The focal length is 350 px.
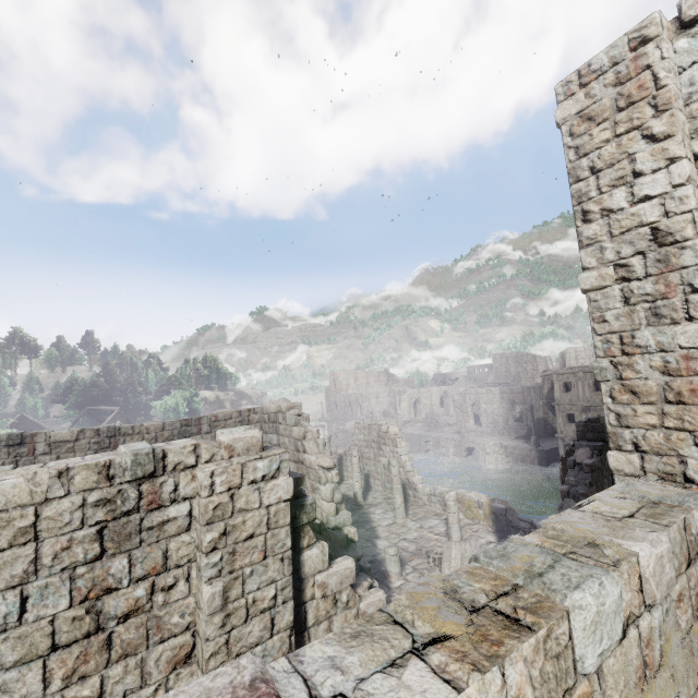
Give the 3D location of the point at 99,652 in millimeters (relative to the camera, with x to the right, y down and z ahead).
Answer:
(-2943, 3587, 4121)

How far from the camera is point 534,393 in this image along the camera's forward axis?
44.5 meters

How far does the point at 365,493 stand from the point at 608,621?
22781mm

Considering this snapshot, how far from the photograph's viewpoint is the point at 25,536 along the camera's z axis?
152 inches

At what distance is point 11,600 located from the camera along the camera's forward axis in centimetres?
374

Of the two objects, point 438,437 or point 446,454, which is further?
point 438,437

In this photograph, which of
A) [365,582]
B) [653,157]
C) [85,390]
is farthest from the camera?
[85,390]

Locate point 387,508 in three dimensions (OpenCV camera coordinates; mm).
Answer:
(2305, 9514, 20781)

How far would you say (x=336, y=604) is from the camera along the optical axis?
19.6 feet

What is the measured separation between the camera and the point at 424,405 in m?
76.1

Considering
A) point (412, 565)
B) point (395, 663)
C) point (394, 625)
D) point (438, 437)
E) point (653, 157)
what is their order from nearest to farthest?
point (395, 663) → point (394, 625) → point (653, 157) → point (412, 565) → point (438, 437)

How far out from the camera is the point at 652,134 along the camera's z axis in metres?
4.51

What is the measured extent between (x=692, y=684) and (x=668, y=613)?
74 centimetres

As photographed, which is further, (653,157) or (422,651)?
(653,157)

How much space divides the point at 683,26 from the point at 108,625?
10.3m

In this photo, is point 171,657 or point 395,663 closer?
point 395,663

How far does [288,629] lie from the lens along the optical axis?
5.12 m

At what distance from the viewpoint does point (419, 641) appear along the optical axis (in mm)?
2033

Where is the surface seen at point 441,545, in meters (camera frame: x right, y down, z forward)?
(4.20, 8.97, 15.90)

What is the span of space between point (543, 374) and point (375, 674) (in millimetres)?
38325

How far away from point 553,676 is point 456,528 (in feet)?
50.5

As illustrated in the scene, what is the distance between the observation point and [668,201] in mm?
4402

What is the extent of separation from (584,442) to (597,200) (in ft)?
36.3
